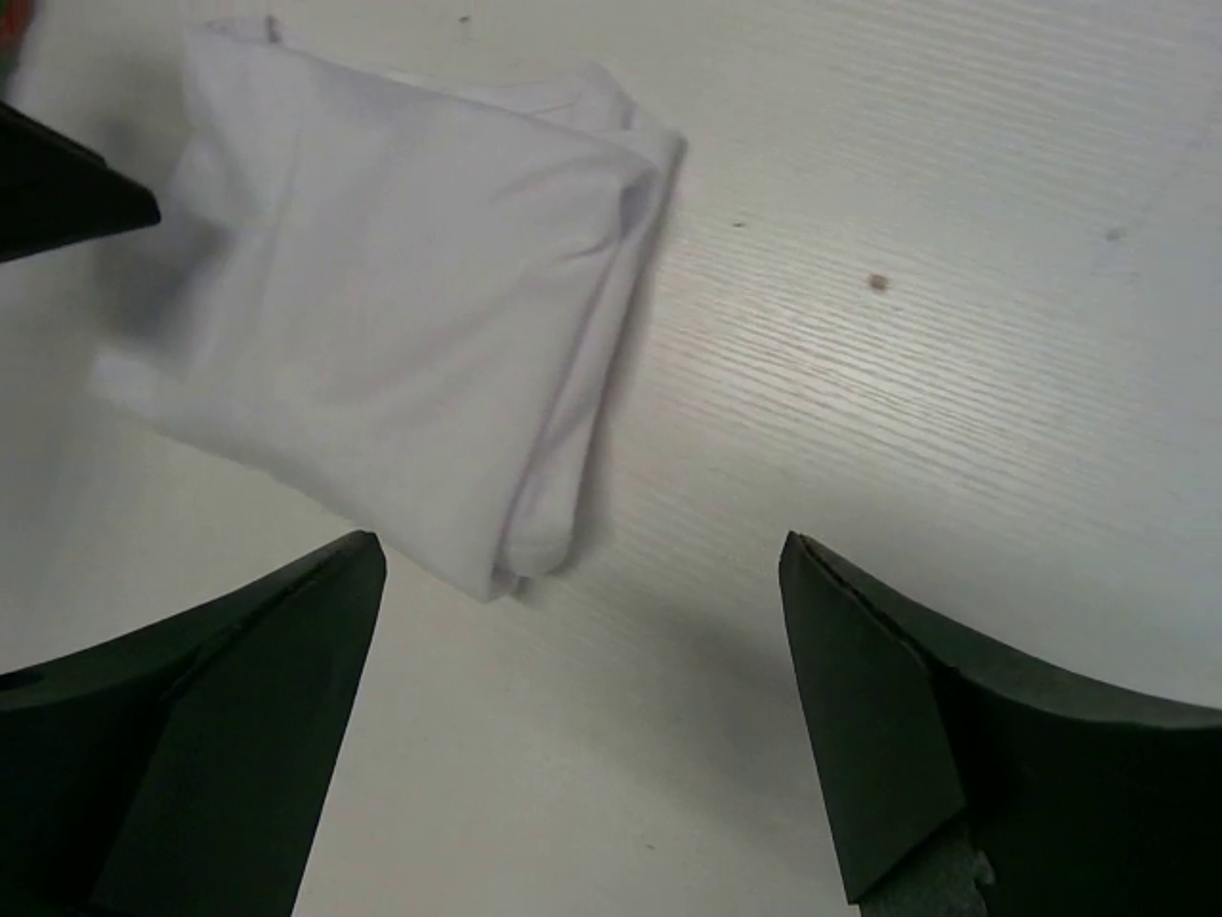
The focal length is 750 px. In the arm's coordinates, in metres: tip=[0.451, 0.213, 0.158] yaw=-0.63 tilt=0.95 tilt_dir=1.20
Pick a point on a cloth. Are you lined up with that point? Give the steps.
Cloth: at (379, 291)
Spot straight below the gripper: (723, 522)
Gap right in the picture ≈ -0.146 m
Gap up in the picture ≈ 0.095 m
Picture right, in the arm's axes = (cos(yaw), sin(yaw)) = (cos(-0.63), sin(-0.63)) = (0.808, -0.589)
Picture up, in the arm's axes = (-sin(yaw), cos(yaw)) = (0.589, 0.808)
Move = gap right × picture right + gap up × picture up = -0.146 × (0.808, -0.589) + 0.095 × (0.589, 0.808) = (-0.062, 0.163) m
Target = tip + move = (0.451, 0.213) + (-0.062, 0.163) = (0.389, 0.376) m
Length of the move = √((-0.062)² + 0.163²) = 0.174 m
Lined up (within 0.02 m)? 0.174 ≥ 0.02, so no
